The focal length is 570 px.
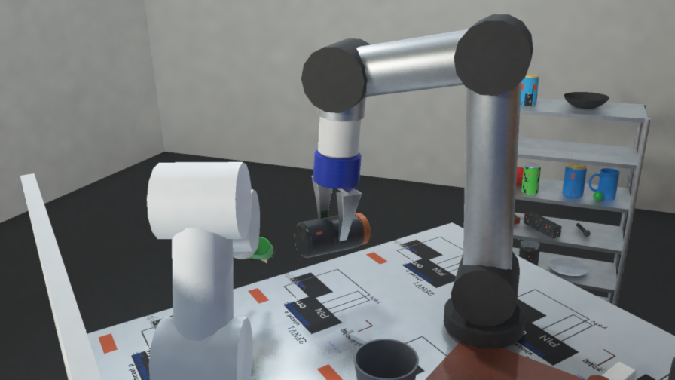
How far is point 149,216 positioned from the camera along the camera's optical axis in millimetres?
683

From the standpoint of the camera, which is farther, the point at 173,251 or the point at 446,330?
the point at 446,330

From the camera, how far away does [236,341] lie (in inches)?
27.13

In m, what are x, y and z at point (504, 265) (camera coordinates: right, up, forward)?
(0.277, -0.125, 0.949)

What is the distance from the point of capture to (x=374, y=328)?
1.039 metres

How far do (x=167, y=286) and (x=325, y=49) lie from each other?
7.162ft

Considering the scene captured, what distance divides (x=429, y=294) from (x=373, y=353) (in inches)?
13.26

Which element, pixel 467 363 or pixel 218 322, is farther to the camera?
pixel 467 363

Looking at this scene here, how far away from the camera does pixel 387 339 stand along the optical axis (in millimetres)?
833

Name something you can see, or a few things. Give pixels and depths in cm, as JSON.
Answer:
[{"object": "jar", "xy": [328, 234], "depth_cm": 102.8}, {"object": "plug", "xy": [358, 336], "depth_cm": 100.1}]

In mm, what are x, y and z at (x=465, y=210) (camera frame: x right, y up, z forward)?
(213, -34, 951)

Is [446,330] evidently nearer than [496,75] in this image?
No

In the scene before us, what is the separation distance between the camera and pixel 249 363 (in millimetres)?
755

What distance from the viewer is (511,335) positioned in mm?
967

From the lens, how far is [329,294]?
1151 mm

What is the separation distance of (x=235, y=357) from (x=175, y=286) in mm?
114

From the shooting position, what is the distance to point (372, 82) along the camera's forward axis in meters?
0.911

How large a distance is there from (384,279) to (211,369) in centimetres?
57.8
